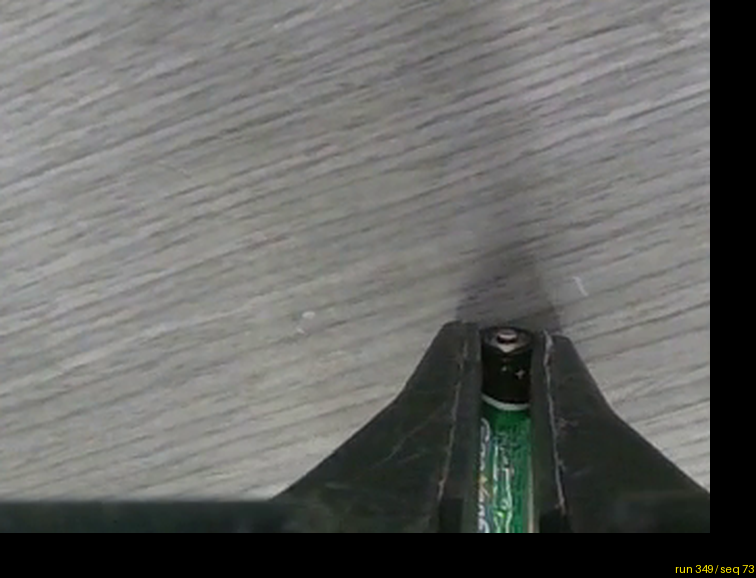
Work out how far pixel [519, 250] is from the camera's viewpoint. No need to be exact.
14 centimetres.

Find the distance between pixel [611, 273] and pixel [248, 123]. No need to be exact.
6 centimetres.

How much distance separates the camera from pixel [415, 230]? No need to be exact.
15 centimetres.

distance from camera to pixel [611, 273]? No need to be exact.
14 centimetres.

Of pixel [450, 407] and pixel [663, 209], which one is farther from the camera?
Pixel [663, 209].

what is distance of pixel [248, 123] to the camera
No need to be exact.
15 centimetres.

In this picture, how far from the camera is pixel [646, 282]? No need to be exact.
14 centimetres.

